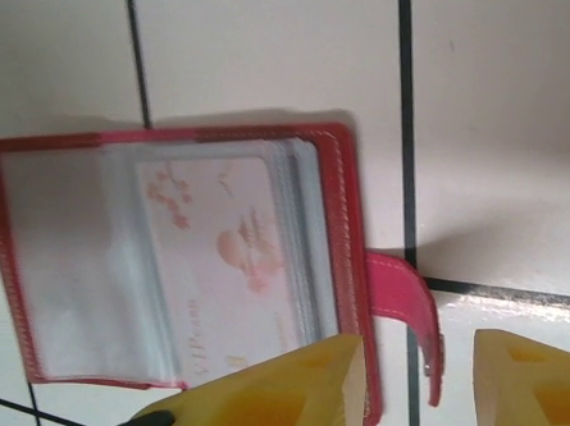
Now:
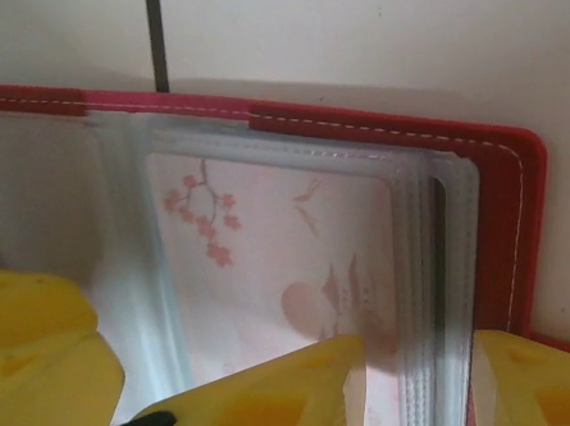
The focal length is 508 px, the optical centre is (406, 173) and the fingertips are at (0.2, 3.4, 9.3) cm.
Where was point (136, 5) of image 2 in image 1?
[128, 73]
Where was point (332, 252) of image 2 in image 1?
[241, 207]
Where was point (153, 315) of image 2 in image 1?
[141, 268]
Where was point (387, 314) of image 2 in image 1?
[274, 239]
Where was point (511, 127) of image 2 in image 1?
[330, 122]
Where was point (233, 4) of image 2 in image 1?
[185, 68]
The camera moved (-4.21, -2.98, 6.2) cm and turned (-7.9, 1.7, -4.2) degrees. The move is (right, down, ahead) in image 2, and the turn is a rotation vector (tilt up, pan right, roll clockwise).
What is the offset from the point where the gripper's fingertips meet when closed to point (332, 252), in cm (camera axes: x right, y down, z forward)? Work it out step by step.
In image 1: (241, 207)
Lens distortion: small
With the camera's turn undone = (241, 207) rotated by (7.9, -1.7, 4.2) degrees = (224, 124)
Disparity in y = 124 - 252 = -128 px
Pixels from centre = 124 - 173 = -49 px
Depth = (focal length * move down - pixels from centre * move ahead) / disparity = (508 * (-2.98) - (-49) * 6.2) / (-128) = (-1513.84 - (-303.8)) / (-128) = -1210.04 / (-128) = 9.5 cm
Right of the camera = (x - centre x) * depth / focal length = (332 - 406) * 9.5 / 508 = -1.4 cm
Down from the camera = (y - centre y) * depth / focal length = (252 - 173) * 9.5 / 508 = 1.5 cm
Offset = (right, down, depth) - fingertips = (-1.4, 1.5, 9.5) - (0.2, 3.4, 9.3) = (-1.6, -1.9, 0.2) cm
Between the fingers? maybe
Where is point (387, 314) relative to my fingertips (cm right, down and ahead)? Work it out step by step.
In image 1: (274, 239)
Lens distortion: small
With the camera's turn undone = (274, 239) rotated by (7.9, -1.7, 4.2) degrees = (257, 159)
Disparity in y = 159 - 314 = -155 px
Pixels from centre = 159 - 173 = -14 px
Depth = (focal length * move down - pixels from centre * move ahead) / disparity = (508 * (-2.98) - (-14) * 6.2) / (-155) = (-1513.84 - (-86.8)) / (-155) = -1427.04 / (-155) = 9.2 cm
Right of the camera = (x - centre x) * depth / focal length = (387 - 406) * 9.2 / 508 = -0.3 cm
Down from the camera = (y - centre y) * depth / focal length = (314 - 173) * 9.2 / 508 = 2.6 cm
Offset = (right, down, depth) - fingertips = (-0.3, 2.6, 9.2) - (0.2, 3.4, 9.3) = (-0.5, -0.8, -0.1) cm
Between the fingers? yes
